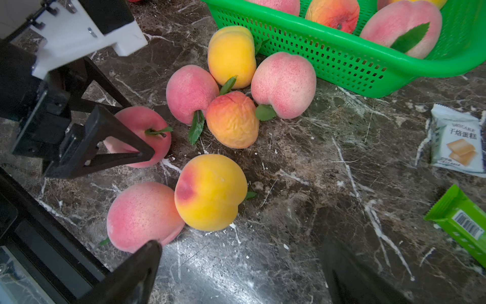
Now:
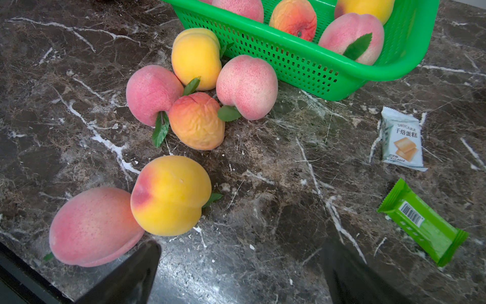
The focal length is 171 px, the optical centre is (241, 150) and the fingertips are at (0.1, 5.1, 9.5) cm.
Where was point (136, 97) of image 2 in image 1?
[177, 96]
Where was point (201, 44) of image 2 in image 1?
[238, 42]
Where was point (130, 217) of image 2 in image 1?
[174, 211]
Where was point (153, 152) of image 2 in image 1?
[188, 149]
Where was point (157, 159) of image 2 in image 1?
[198, 158]
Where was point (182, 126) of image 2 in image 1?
[219, 125]
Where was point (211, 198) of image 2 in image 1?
[246, 197]
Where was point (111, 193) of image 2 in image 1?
[156, 188]
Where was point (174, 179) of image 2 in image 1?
[216, 178]
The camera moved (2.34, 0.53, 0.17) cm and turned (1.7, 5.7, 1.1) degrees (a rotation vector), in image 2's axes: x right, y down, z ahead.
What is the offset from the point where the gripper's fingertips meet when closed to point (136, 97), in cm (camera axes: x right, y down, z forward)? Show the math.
Same point in image 1: (177, 96)
Lens distortion: small
Without the rotation = (177, 96) rotated by (-1.7, -5.7, -1.1) degrees = (156, 101)
Parallax in x = 156 - 136 = 20 px
Pixels from centre = 156 - 241 = -85 px
Depth = (focal length × move right - pixels from centre × move ahead) / parallax = (171 × 2.34 - (-85) × 0.17) / 20 = (400.14 - (-14.45)) / 20 = 414.59 / 20 = 20.7 cm
Right of the camera ≈ -12.8 cm
Down from the camera ≈ -6.0 cm
From the fingertips = (right, down, depth) - fingertips = (-12.8, -6.0, 20.7) - (0.1, 5.1, 9.5) = (-12.9, -11.1, 11.2) cm
Is that point where the fingertips would close? no
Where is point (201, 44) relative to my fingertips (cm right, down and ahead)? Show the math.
Same point in image 1: (238, 42)
Lens distortion: small
Without the rotation = (238, 42) rotated by (-1.7, -5.7, -1.1) degrees = (219, 48)
Parallax in x = 219 - 201 = 18 px
Pixels from centre = 219 - 241 = -22 px
Depth = (focal length × move right - pixels from centre × move ahead) / parallax = (171 × 2.34 - (-22) × 0.17) / 18 = (400.14 - (-3.74)) / 18 = 403.88 / 18 = 22.4 cm
Right of the camera ≈ -5.3 cm
Down from the camera ≈ -13.0 cm
From the fingertips = (right, down, depth) - fingertips = (-5.3, -13.0, 22.4) - (0.1, 5.1, 9.5) = (-5.4, -18.1, 12.9) cm
Is that point where the fingertips would close? no
